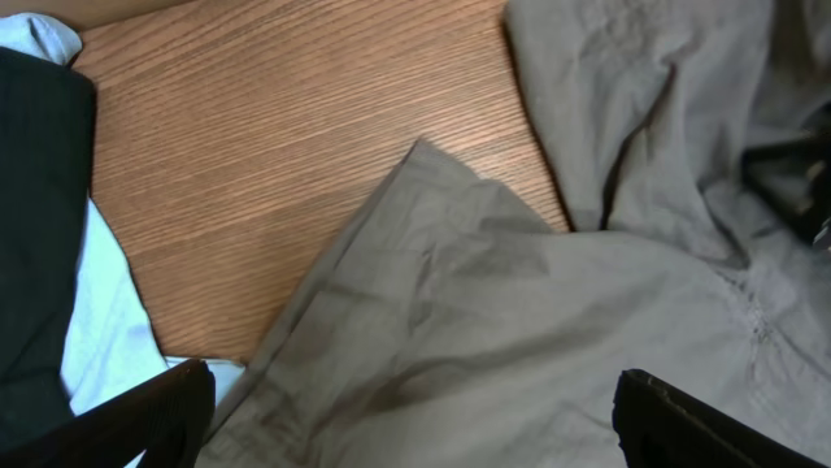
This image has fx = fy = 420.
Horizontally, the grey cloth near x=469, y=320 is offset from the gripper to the right.
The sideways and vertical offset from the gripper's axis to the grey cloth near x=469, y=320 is 3.8 cm right and 11.7 cm down.
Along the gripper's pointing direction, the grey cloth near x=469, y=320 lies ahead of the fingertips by 17.6 cm.
